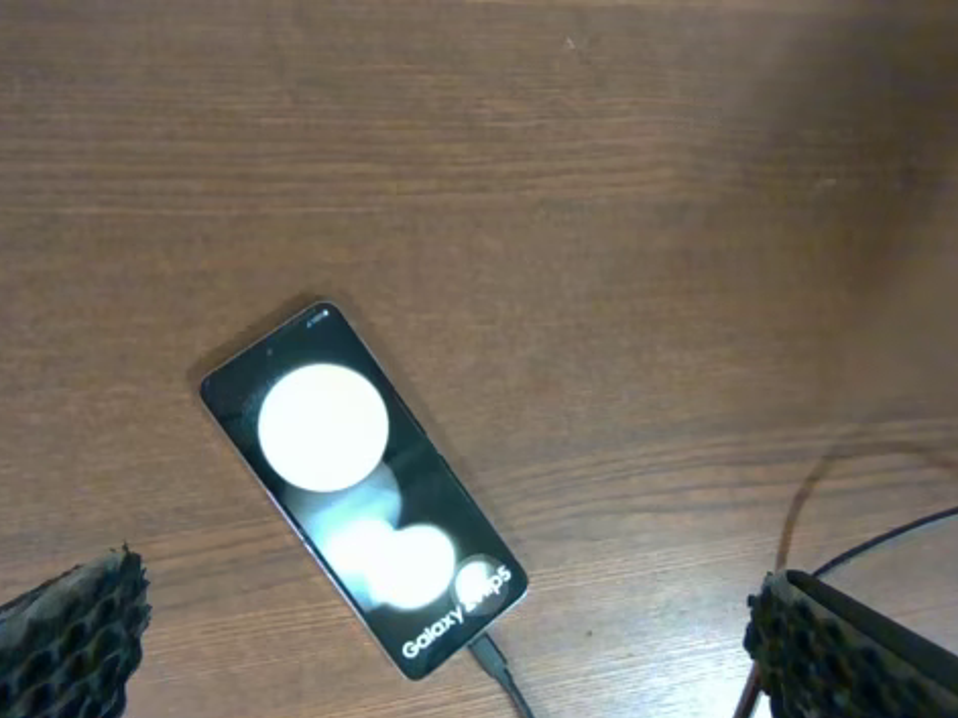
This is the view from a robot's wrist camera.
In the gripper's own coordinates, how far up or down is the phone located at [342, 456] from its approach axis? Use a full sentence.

For the arm to point straight at the phone located at [342, 456], its up/down shift in gripper coordinates is 9.1cm down.

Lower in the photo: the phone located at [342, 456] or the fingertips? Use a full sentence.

In the photo, the fingertips appear lower than the phone located at [342, 456].

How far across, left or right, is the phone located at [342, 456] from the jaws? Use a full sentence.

The TCP must translate sideways to align with the phone located at [342, 456], by 5.3cm to the left.

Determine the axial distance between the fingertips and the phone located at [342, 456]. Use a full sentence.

For the fingertips to be even with the phone located at [342, 456], the arm must advance 17.4cm.

